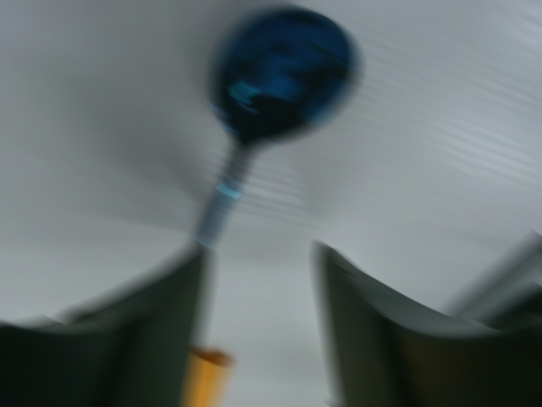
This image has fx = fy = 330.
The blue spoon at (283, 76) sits 4.2 in from the camera.
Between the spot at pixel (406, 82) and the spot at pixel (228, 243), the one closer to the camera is the spot at pixel (406, 82).
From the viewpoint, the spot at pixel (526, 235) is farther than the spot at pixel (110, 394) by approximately 4.5 in.
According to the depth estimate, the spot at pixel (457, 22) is 4.1 in from the camera.
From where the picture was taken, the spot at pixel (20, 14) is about 3.7 in away.
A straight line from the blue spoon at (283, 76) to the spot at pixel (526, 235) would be 6.3 in long.
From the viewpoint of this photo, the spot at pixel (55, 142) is 4.8 in away.
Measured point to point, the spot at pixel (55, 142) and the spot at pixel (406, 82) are 5.1 in apart.
